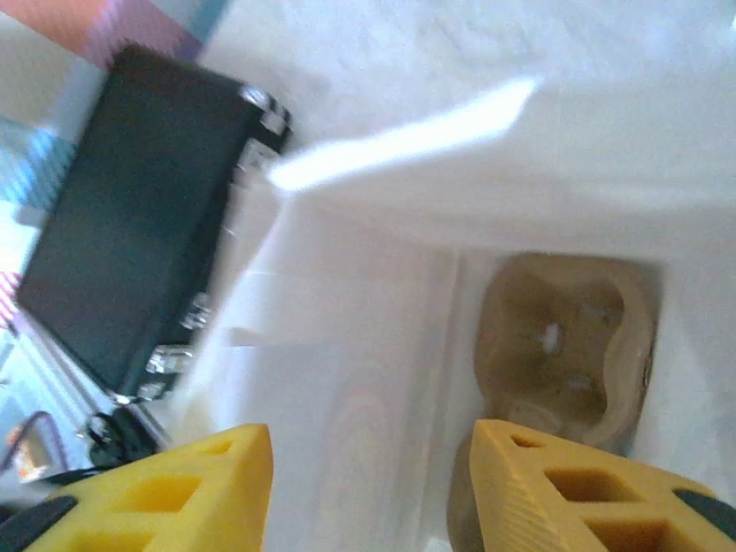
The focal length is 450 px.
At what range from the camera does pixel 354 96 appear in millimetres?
402

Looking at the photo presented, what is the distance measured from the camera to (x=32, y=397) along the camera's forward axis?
534mm

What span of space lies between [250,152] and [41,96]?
0.824ft

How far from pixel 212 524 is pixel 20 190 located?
563 millimetres

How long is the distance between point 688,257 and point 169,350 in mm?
406

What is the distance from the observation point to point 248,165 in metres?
0.380

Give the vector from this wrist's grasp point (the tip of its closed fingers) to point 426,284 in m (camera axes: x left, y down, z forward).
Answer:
(-0.047, -0.030, 0.250)

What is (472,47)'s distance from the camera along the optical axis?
0.364m

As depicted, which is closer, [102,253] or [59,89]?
[102,253]

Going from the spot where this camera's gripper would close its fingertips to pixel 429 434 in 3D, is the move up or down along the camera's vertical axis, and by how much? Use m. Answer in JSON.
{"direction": "down", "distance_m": 0.081}

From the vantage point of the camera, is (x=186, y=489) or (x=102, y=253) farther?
(x=102, y=253)

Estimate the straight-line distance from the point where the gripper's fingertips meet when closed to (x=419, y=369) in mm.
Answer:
251

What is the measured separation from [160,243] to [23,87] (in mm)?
224

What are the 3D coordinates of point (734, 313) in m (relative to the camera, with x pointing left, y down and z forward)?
(-0.230, 0.022, 0.277)

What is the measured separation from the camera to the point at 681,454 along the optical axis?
0.911ft

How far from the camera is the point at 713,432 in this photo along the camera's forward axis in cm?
27.5

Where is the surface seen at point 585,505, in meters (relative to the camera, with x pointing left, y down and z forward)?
(-0.030, 0.031, 0.060)

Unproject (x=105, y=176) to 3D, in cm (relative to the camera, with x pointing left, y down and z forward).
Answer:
(24.3, -9.6, 42.4)

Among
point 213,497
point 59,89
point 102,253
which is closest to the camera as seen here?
point 213,497

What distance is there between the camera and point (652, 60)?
31.0 centimetres

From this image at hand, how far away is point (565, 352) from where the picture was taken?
0.945ft

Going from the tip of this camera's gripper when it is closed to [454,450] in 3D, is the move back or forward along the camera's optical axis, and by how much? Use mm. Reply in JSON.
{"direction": "forward", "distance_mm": 234}

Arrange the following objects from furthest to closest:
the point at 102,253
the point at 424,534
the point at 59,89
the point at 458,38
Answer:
the point at 59,89 > the point at 102,253 > the point at 458,38 > the point at 424,534

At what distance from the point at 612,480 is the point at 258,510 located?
6.2 centimetres

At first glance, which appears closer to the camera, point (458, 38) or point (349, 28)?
point (458, 38)

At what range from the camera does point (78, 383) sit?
1.654 feet

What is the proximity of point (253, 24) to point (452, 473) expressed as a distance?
45.8 cm
